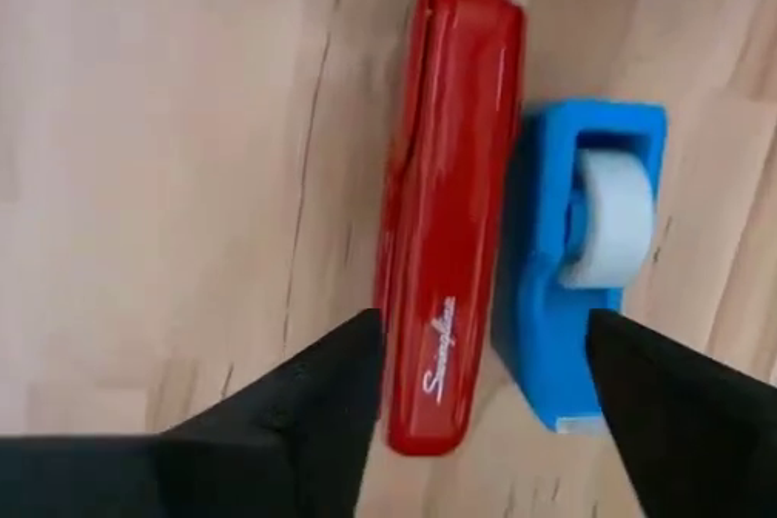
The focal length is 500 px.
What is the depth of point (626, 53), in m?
0.22
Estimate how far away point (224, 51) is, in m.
0.19
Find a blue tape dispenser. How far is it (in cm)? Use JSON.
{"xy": [588, 264], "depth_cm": 17.2}
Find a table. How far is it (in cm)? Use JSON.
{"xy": [147, 195], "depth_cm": 19.7}
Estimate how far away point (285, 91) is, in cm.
19.7
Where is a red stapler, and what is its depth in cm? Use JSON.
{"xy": [447, 208], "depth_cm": 16.4}
